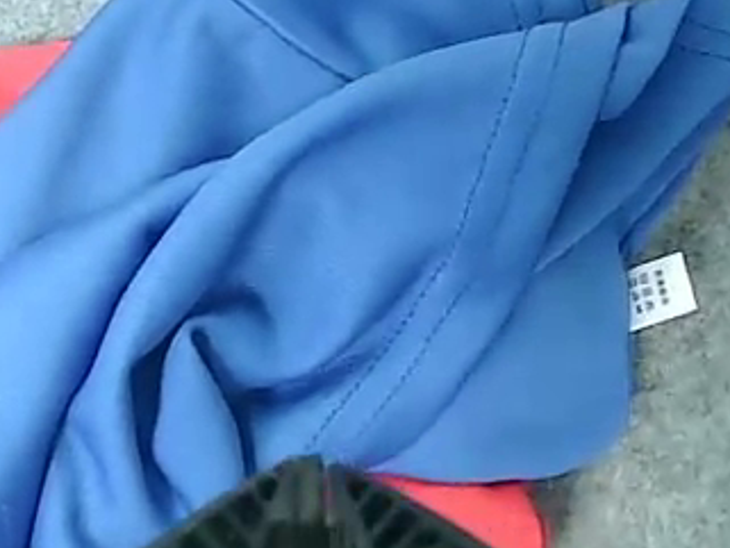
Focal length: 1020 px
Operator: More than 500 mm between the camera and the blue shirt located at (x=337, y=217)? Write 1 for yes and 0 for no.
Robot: 0
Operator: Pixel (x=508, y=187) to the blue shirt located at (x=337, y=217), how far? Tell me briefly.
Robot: Roughly 34 mm.
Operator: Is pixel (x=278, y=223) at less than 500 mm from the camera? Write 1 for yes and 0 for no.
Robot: 1
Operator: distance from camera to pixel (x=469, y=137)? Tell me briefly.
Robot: 202 mm or so.
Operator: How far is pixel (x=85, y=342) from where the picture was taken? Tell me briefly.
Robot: 195 mm.
